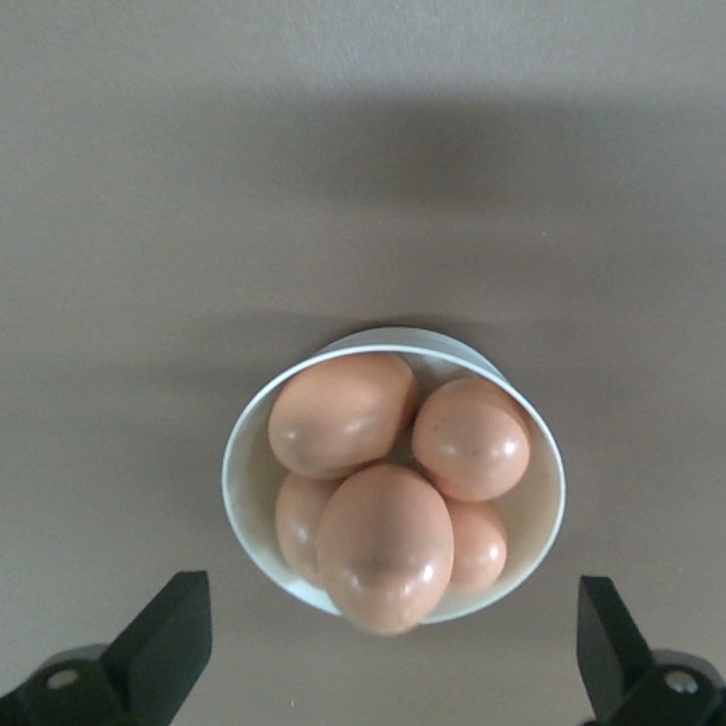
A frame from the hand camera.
<question>In the camera image, which side of the round white bowl at pixel (545, 513) is the gripper on: left or right?</question>
<answer>left</answer>
<question>Moving the topmost orange-brown egg at pixel (385, 547) horizontally to reach the round white bowl at pixel (545, 513): right or left?</question>
<answer>right</answer>
<question>Would a 0.6 in advance of the gripper push its fingertips past the spot where they're even with the topmost orange-brown egg at pixel (385, 547)? Answer yes or no.</question>
<answer>No</answer>
